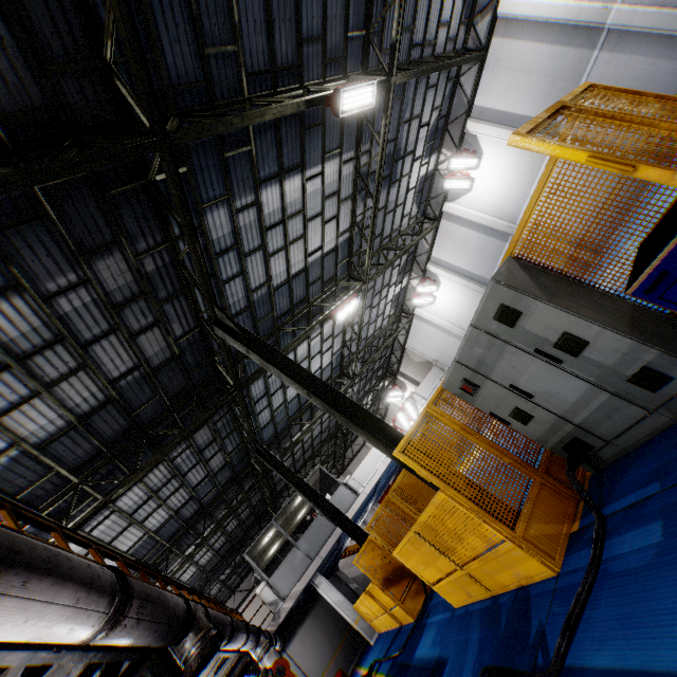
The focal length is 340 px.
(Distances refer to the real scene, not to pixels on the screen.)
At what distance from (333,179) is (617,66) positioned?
11091mm

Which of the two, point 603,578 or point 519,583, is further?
point 519,583

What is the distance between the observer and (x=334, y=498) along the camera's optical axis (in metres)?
19.4

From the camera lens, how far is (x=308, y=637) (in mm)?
18250

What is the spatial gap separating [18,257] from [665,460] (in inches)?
374

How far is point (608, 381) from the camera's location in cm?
357

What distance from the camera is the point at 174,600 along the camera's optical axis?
405 centimetres

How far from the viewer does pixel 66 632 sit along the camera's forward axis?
2402 mm

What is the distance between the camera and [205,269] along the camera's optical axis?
784cm

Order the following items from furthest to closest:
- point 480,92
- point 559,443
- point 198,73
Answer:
point 480,92 > point 198,73 > point 559,443

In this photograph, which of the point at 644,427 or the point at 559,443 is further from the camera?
the point at 559,443

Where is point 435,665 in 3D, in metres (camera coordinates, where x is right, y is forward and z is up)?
(1.73, 6.04, -5.84)

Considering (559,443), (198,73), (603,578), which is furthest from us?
(198,73)

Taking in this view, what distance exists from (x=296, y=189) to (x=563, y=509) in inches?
404

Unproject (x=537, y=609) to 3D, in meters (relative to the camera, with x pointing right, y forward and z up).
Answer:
(2.28, 3.87, -3.10)

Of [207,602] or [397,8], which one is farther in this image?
[207,602]

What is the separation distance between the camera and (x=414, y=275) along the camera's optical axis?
2328cm

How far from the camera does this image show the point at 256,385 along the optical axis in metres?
14.4

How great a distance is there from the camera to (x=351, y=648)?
1802cm

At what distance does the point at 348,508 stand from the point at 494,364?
17391mm

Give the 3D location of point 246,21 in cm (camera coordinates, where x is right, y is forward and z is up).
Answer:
(-192, 711, 665)

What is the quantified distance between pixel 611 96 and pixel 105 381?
1029 centimetres

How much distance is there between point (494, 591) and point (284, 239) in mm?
10350
